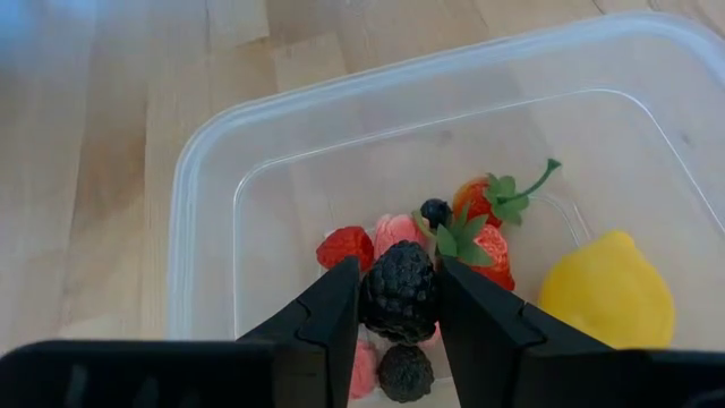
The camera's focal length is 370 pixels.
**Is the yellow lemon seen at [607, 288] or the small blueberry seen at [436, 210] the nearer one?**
yellow lemon

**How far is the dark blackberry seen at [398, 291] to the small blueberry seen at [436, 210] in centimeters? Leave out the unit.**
7.9

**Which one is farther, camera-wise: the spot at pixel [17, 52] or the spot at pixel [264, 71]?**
spot at pixel [17, 52]

